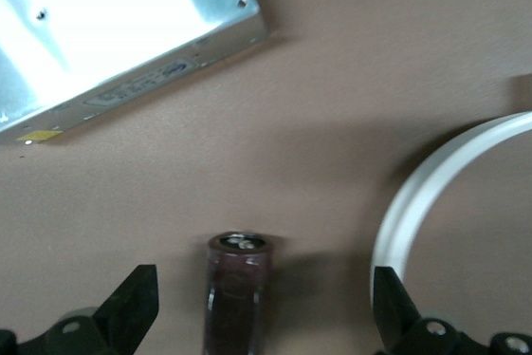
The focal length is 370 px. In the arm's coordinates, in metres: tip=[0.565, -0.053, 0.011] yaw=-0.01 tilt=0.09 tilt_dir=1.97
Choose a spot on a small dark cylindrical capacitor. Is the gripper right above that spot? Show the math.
Small dark cylindrical capacitor: at (238, 254)
Going straight down, the gripper lands at: (265, 286)
Error right in the image ≈ -0.010 m
Error up in the image ≈ 0.016 m
Image right, in the arm's axes = (cos(yaw), sin(yaw)) = (cos(-0.01), sin(-0.01)) = (1.000, -0.010)
Image up, in the arm's axes = (-sin(yaw), cos(yaw)) = (0.010, 1.000)
Move = error right · image right + error up · image up = -0.010 · (1.000, -0.010) + 0.016 · (0.010, 1.000) = (-0.010, 0.016) m
Target = tip + move = (0.565, -0.053) + (-0.010, 0.016) = (0.555, -0.037) m
Distance to move = √((-0.010)² + 0.016²) = 0.019 m
Lined up (within 0.02 m)? 0.019 < 0.02, so yes
